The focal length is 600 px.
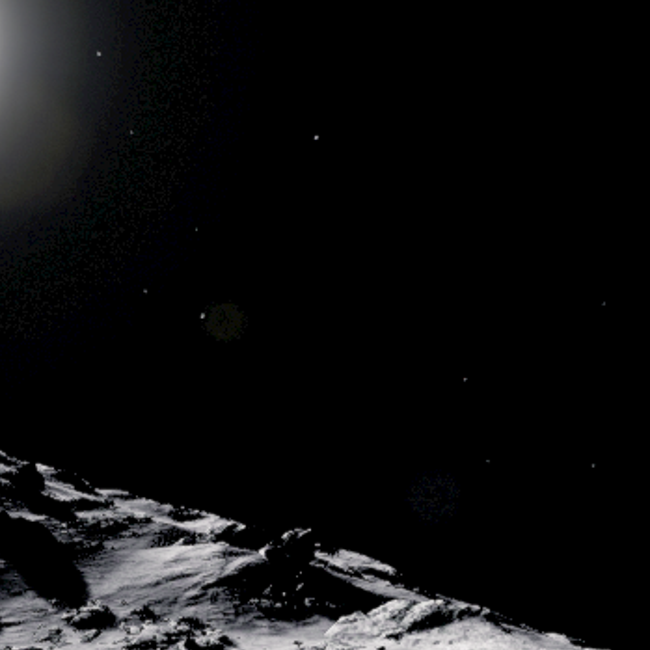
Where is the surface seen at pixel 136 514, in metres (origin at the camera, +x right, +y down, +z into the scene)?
(-18.75, 19.92, 56.65)

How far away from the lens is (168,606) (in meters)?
36.0

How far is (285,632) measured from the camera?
1286 inches

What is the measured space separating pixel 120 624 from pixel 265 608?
877 centimetres

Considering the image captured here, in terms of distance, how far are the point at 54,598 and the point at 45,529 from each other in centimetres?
1230

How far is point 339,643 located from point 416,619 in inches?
218

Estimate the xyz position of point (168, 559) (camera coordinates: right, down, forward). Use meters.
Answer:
(-12.18, 19.00, 43.80)

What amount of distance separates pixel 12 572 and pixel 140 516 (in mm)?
16311

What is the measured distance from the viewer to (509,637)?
97.9 feet

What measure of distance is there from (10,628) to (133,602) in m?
7.23

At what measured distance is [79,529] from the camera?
165 ft

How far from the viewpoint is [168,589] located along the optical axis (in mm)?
38305

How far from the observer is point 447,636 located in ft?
101

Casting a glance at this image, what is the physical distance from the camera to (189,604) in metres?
36.2

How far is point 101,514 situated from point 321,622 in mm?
30387

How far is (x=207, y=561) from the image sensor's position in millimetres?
42888

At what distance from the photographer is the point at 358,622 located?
3324 centimetres

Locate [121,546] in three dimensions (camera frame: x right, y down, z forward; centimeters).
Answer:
(-1706, 1942, 4737)
